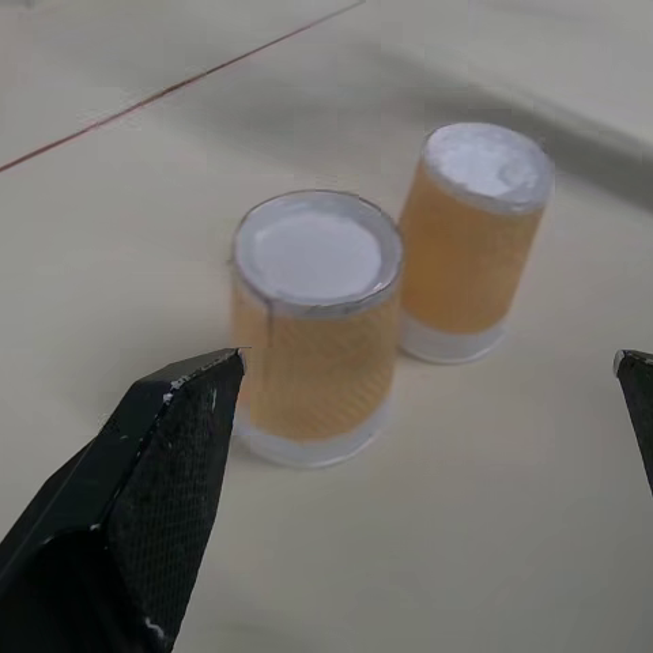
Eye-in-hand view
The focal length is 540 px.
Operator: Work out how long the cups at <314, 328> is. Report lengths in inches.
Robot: 4in
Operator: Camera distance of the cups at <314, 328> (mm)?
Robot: 162mm
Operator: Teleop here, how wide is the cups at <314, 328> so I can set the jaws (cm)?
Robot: 5cm
